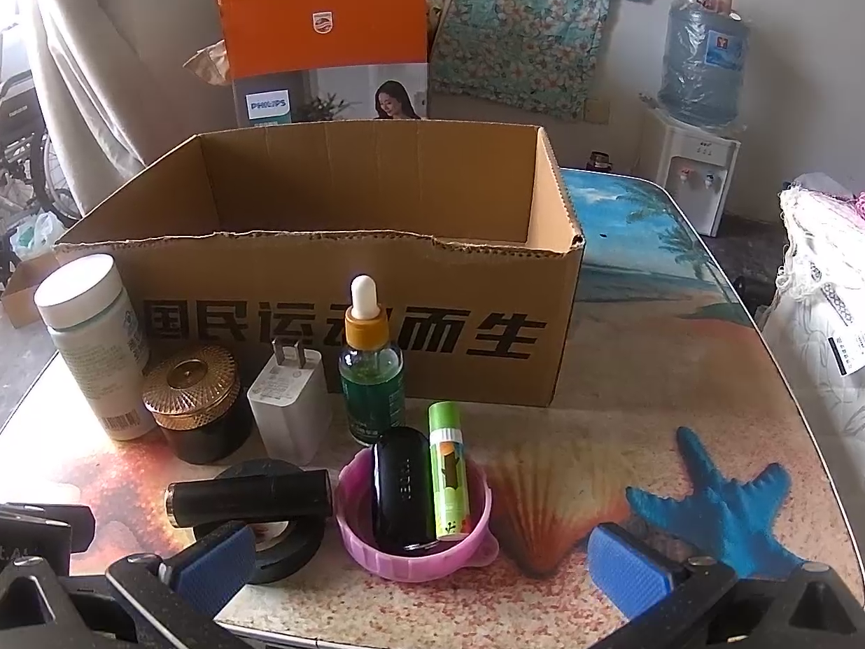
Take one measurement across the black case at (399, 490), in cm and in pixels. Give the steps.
True size ≈ 2.9 cm
Opposite edges: (372, 493), (431, 488)
Apparent size = √((431 − 372)² + (493 − 488)²) = 59 px
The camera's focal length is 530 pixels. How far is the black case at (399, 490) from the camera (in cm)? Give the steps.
Distance from the camera = focal length × true size ÷ apparent size = 530 × 2.9 ÷ 59 = 26.1 cm
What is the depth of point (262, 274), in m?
0.266
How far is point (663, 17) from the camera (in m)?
1.225
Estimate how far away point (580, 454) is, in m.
0.294
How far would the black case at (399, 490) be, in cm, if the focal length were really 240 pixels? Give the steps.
Distance from the camera = focal length × true size ÷ apparent size = 240 × 2.9 ÷ 59 = 11.8 cm
